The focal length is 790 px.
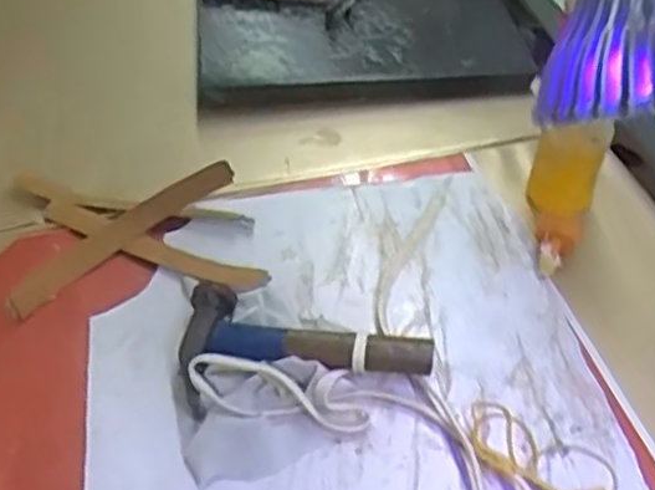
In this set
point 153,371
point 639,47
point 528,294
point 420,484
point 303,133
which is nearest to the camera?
point 639,47

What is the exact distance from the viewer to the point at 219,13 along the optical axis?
30.99 inches

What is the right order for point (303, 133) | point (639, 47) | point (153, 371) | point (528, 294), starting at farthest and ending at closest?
point (303, 133) > point (528, 294) > point (153, 371) > point (639, 47)

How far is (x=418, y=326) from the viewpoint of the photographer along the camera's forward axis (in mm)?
538

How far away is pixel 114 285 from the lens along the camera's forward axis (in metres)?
0.560

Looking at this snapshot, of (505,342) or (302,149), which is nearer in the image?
(505,342)

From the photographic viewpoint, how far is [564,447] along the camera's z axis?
47.6 centimetres

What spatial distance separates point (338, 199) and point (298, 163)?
6.8 centimetres

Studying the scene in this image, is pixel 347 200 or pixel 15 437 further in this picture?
pixel 347 200

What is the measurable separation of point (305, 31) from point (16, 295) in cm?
36.2

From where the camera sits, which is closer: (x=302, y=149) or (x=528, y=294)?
(x=528, y=294)

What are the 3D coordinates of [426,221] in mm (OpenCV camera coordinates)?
(77, -18, 606)

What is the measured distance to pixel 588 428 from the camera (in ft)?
1.597

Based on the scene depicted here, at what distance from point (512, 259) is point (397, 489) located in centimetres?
20.2

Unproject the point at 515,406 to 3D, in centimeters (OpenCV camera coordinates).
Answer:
(11.9, 10.2, 49.6)

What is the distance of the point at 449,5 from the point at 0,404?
0.538 meters

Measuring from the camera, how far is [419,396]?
1.619ft

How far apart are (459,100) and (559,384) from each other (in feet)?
0.975

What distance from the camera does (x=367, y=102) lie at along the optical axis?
2.306 feet

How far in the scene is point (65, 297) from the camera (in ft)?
1.810

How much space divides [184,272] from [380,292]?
0.139 m

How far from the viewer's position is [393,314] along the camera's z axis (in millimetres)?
544

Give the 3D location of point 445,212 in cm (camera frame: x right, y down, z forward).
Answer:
(9.2, -2.6, 61.3)
